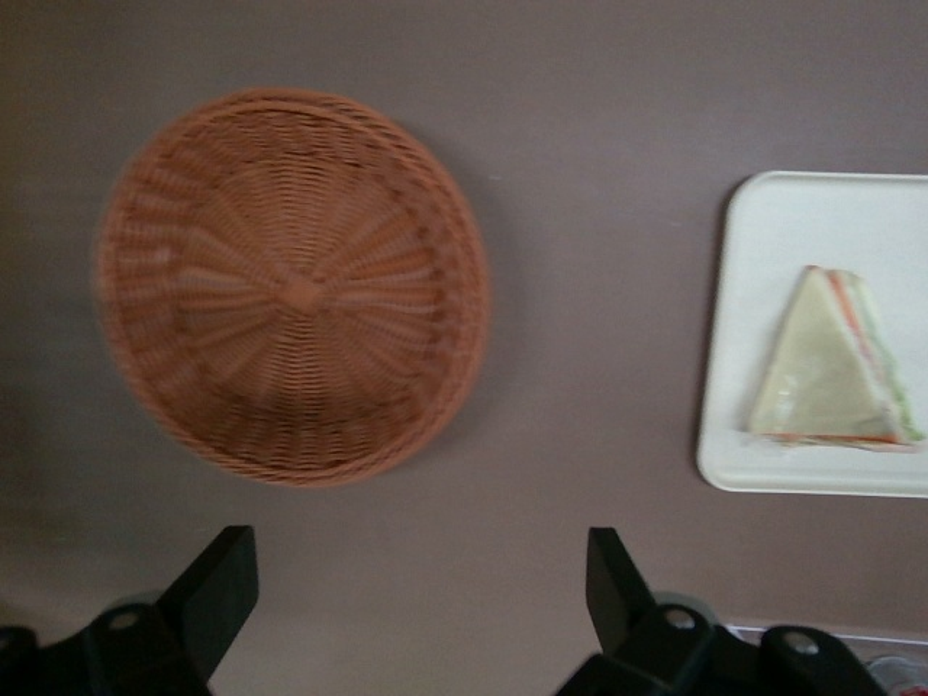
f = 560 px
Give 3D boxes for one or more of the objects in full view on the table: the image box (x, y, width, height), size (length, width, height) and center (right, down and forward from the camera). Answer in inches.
- brown wicker basket: [97, 90, 392, 396], [11.1, 11.1, 2.3], [-5.0, -1.6, 17.2] in

